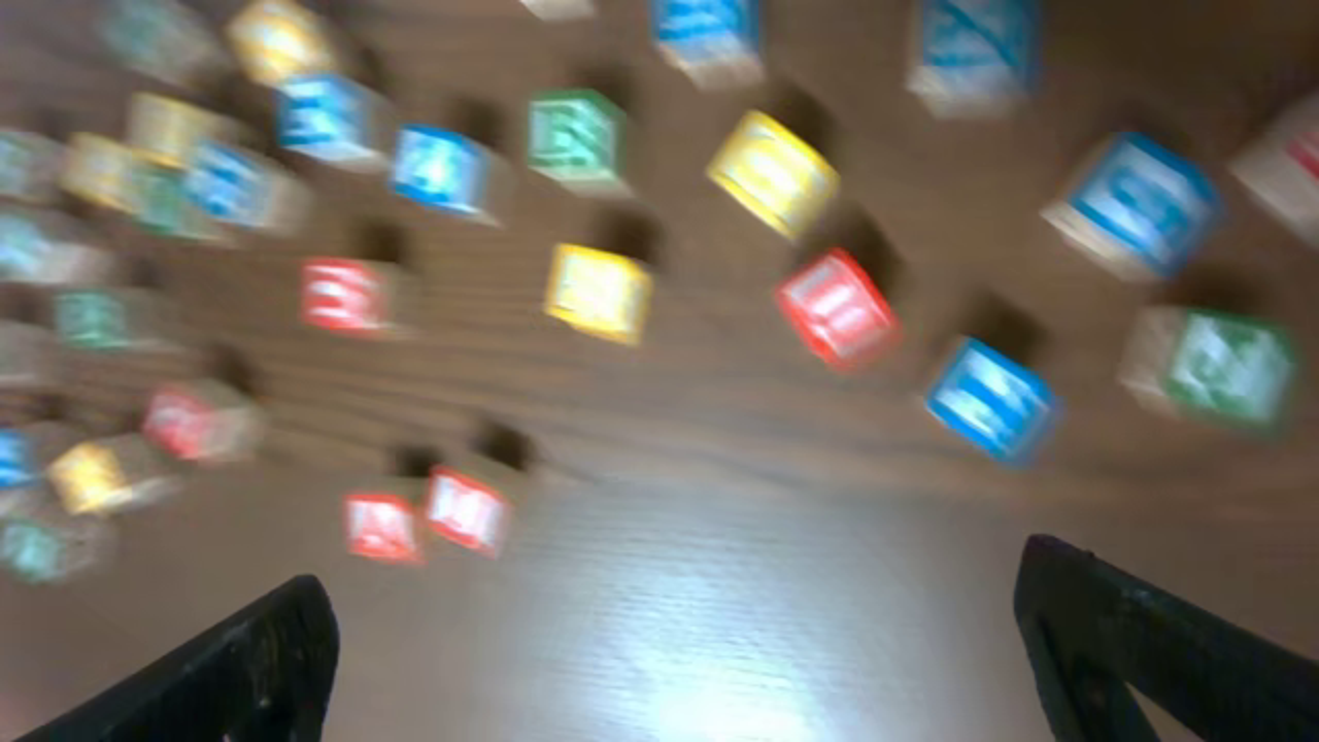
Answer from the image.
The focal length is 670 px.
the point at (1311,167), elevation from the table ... 31mm.
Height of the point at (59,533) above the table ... 21mm.
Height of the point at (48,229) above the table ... 17mm.
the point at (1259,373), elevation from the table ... 31mm.
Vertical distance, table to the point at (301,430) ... 0mm.
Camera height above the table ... 287mm.
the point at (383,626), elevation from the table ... 0mm.
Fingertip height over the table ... 198mm.
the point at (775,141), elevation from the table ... 31mm.
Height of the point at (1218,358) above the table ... 31mm.
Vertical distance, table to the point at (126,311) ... 19mm.
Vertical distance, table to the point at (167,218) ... 31mm.
